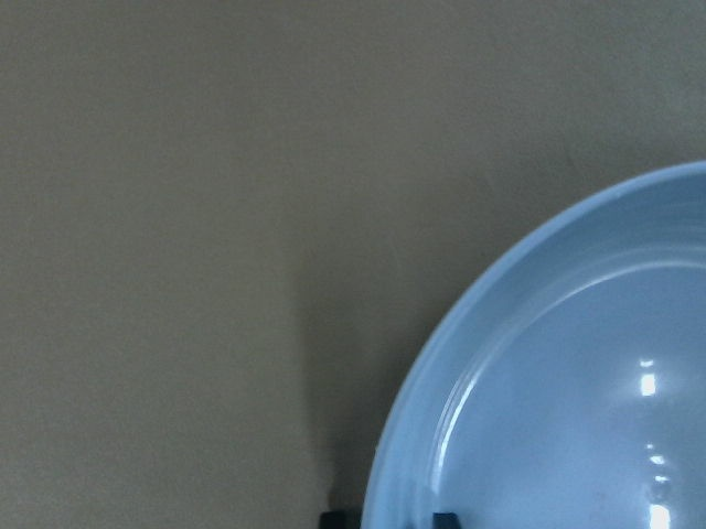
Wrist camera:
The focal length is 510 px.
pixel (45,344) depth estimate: 5 in
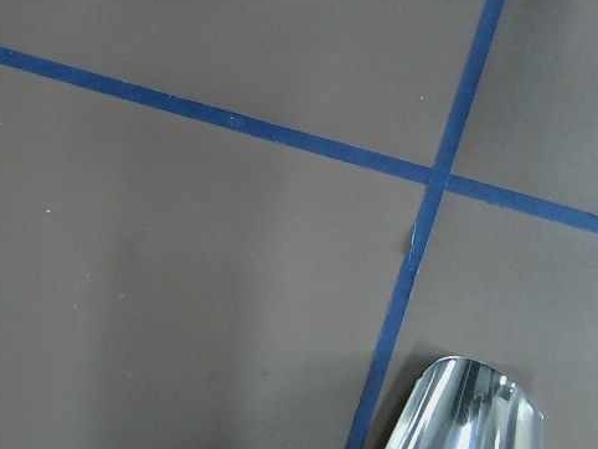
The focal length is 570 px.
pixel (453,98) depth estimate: 13 in
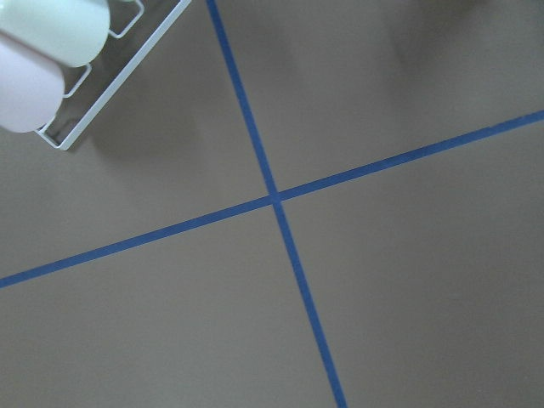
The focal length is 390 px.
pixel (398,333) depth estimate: 16 in
